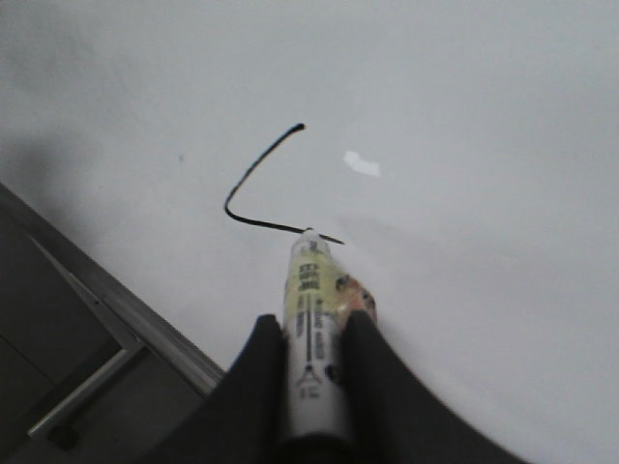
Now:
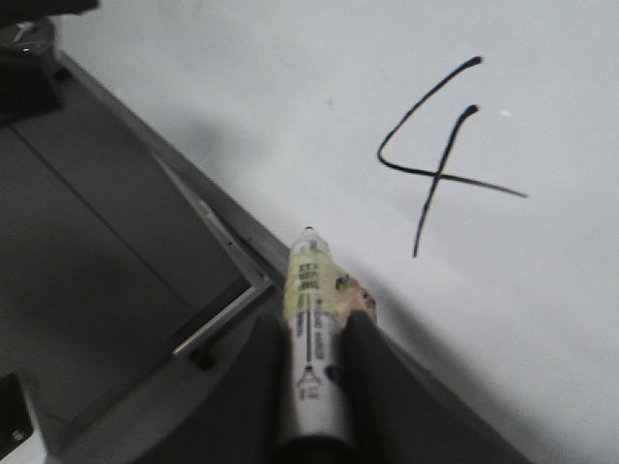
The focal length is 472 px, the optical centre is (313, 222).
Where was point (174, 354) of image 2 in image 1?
[30, 434]
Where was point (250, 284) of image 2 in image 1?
[121, 346]
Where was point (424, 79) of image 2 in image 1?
[261, 141]
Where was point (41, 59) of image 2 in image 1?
moved
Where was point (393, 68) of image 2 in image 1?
[234, 129]
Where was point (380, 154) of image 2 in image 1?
[227, 207]
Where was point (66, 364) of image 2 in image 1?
out of view
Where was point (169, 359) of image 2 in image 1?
[24, 441]
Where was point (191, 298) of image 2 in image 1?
[51, 367]
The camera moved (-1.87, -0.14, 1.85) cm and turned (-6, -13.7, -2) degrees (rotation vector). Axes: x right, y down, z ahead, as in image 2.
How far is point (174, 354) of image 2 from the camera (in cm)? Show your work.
In image 1: (30, 434)
Lens distortion: small
Corrected for the turn = (30, 434) rotated by (6, 13.7, 2) degrees = (168, 352)
Parallax in x = 168 - 174 = -6 px, too small to triangulate
Estimated depth ≈ 132.7 cm
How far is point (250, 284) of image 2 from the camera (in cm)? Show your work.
In image 1: (121, 346)
Lens distortion: small
Corrected for the turn = (121, 346) rotated by (6, 13.7, 2) degrees = (243, 284)
Parallax in x = 243 - 250 = -7 px, too small to triangulate
Estimated depth ≈ 135.1 cm
